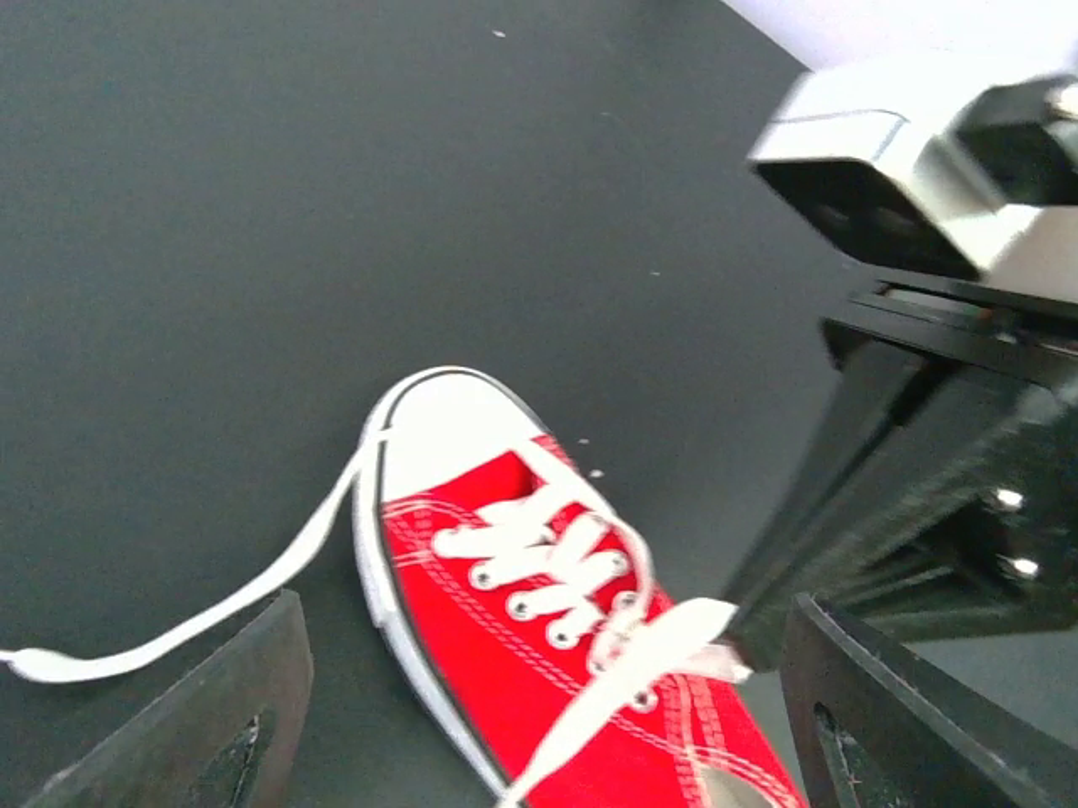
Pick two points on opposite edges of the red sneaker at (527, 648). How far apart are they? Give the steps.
Physical size ≈ 8.7 cm
Edges: (435, 718), (649, 557)
Size in pixels = √((649 − 435)² + (718 − 557)²) = 268 px
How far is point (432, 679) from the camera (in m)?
0.209
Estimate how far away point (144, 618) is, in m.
0.218
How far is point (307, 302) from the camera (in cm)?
31.0
